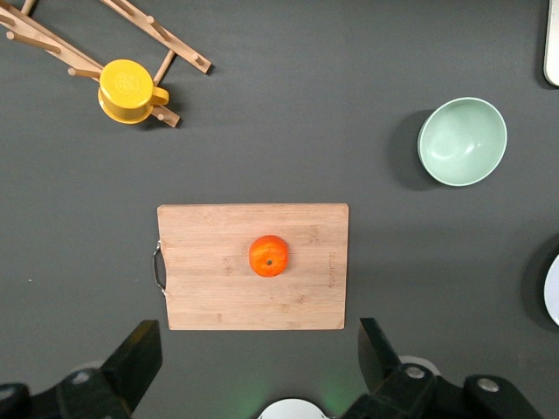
estimated depth of the spot at x=295, y=271 - 23.9 inches
depth at the board near x=258, y=305 - 24.5 inches
the spot at x=217, y=24 z distance from camera - 21.0 inches
depth at the spot at x=283, y=404 - 26.3 inches
farther from camera (the spot at x=485, y=60 vs the spot at x=244, y=379) - the spot at x=244, y=379
